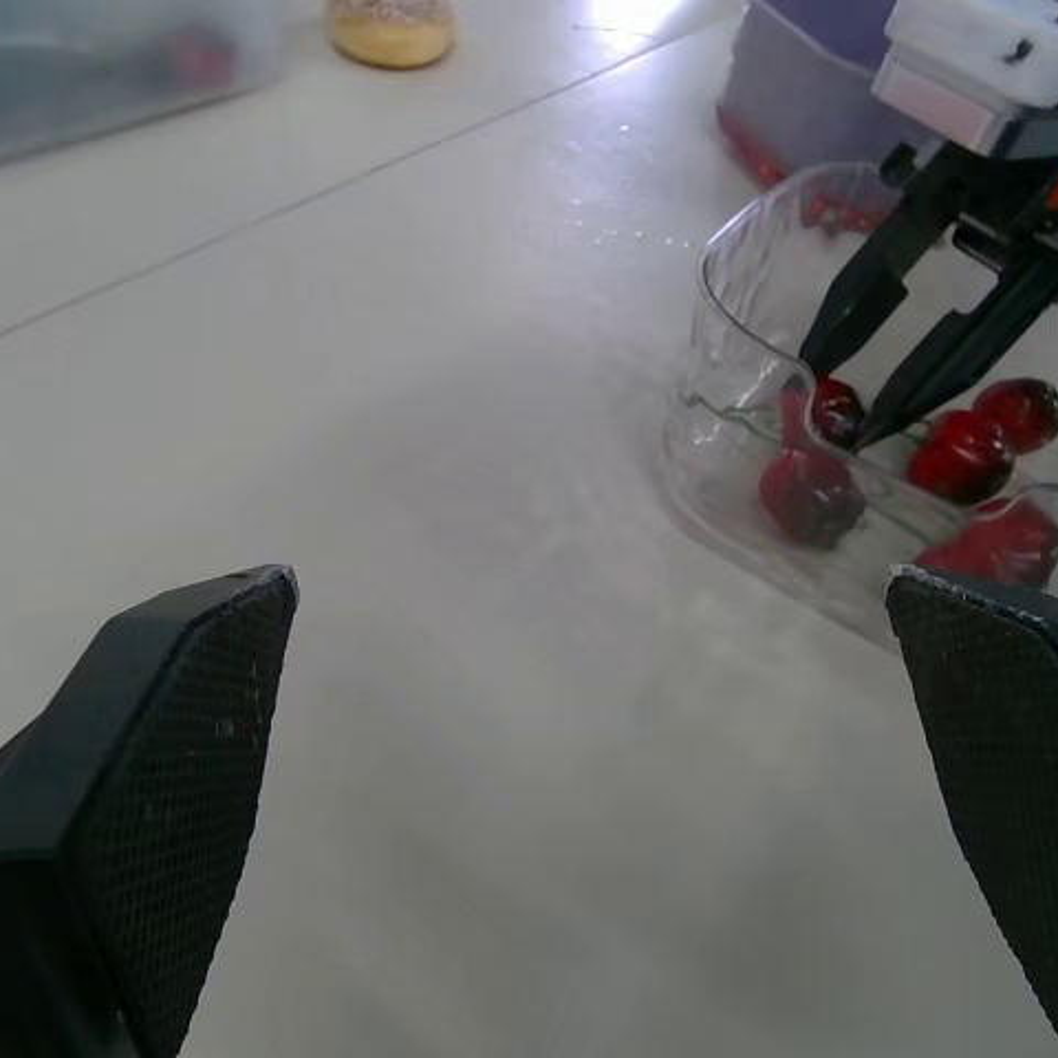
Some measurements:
The z-distance from the camera to the cherry @ (1023, 406) is twenty-seven centimetres.
The true width of the cherry @ (1023, 406) is two centimetres.
